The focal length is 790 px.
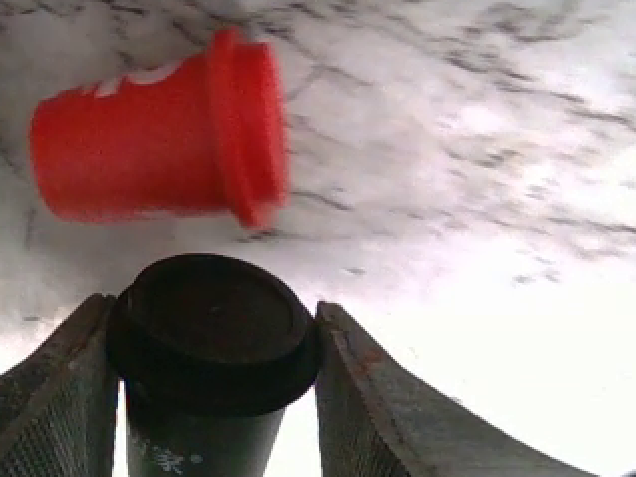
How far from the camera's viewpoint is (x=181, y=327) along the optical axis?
0.421 feet

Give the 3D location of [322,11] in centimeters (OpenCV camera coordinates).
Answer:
(0.1, -4.5, 15.5)

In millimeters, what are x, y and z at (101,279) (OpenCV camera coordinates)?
(-47, 9, 165)

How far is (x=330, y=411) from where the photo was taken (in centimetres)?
13.0

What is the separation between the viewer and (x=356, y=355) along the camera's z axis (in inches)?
4.57

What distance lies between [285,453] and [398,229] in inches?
2.33

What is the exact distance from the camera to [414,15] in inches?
6.20

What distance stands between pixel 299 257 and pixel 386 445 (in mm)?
86

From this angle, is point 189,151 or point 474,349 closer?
point 189,151

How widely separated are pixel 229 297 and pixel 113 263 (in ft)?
0.13

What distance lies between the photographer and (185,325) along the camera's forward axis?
0.13 metres

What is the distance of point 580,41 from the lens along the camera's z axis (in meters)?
0.16

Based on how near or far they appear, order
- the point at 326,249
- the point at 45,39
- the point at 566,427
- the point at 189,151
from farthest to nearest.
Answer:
the point at 566,427
the point at 326,249
the point at 45,39
the point at 189,151

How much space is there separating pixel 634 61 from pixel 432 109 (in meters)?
0.04

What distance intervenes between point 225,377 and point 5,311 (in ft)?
0.22

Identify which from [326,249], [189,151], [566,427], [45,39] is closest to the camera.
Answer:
[189,151]

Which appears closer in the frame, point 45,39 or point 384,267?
point 45,39

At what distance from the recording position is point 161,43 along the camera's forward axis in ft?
0.50

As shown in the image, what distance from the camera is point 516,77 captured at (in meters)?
0.16

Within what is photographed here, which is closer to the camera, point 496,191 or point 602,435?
point 496,191

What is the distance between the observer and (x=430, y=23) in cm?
15.8

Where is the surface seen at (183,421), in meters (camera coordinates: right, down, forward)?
(-0.022, 0.030, 0.126)

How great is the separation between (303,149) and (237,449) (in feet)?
0.21
